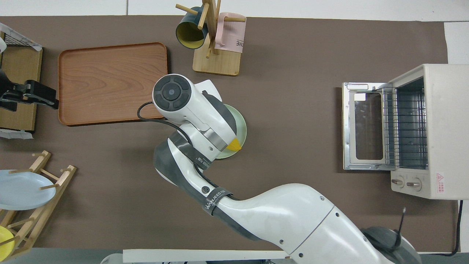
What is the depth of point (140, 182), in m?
0.838
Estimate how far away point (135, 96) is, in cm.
85.2
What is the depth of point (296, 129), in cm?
85.2
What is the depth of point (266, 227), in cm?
38.6
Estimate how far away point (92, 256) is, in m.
1.568
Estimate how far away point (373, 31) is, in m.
0.885
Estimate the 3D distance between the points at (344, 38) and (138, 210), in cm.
91.6
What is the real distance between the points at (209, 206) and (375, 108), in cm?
70.3
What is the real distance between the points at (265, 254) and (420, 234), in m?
0.512
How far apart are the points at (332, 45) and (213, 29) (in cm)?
44.4
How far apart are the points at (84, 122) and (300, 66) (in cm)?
76.0
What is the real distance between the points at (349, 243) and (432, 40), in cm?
89.0
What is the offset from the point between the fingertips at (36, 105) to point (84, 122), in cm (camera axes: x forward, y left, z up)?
29.5, 6.9, -2.5
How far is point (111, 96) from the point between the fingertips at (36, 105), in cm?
30.8
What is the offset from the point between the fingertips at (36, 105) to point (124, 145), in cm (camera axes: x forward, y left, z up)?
29.3, -6.3, -10.3
